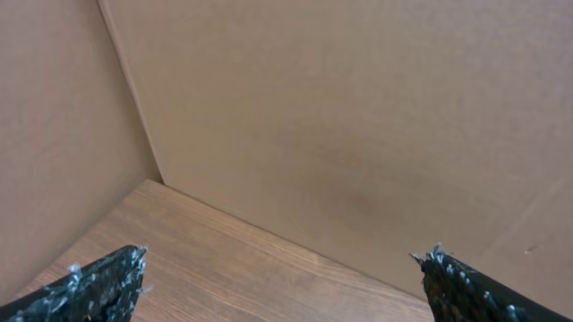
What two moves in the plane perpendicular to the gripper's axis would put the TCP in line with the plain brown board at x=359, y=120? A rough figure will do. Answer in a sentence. It's 4 in to the right and 2 in down in the gripper's frame.
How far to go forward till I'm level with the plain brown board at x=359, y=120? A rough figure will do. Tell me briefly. Close to 12 in.
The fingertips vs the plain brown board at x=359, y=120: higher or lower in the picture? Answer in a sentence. The fingertips are lower in the picture.
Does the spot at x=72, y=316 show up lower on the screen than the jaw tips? Yes.
